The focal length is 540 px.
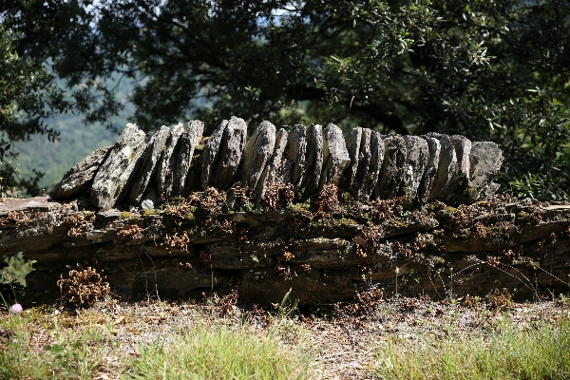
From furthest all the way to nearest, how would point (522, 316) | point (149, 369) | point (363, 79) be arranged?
1. point (363, 79)
2. point (522, 316)
3. point (149, 369)

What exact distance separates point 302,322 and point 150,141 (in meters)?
2.59

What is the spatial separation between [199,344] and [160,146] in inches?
86.1

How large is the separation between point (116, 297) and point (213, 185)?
1604 mm

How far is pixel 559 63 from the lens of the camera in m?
9.37

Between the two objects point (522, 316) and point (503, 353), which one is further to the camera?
point (522, 316)

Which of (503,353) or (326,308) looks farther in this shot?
(326,308)

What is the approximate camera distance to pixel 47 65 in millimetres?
9672

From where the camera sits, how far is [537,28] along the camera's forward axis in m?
9.36

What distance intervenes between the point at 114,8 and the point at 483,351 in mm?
8925

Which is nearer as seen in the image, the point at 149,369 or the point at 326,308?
the point at 149,369

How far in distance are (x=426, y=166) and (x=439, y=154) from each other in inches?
8.3

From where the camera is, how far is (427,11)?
8.41 metres

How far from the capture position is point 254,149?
588cm

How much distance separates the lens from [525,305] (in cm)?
628

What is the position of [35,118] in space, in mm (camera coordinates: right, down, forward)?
(-4536, -1305, 9852)

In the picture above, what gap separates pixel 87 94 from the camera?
10.8 m

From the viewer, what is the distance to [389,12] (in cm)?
849

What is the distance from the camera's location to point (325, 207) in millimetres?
5988

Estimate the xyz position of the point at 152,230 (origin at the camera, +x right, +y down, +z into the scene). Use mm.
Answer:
(-1423, 434, 5816)

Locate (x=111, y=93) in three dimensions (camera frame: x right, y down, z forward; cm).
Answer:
(-354, -197, 1105)

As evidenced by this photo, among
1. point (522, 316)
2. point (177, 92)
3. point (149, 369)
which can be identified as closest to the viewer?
point (149, 369)

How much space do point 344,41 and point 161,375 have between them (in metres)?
8.84
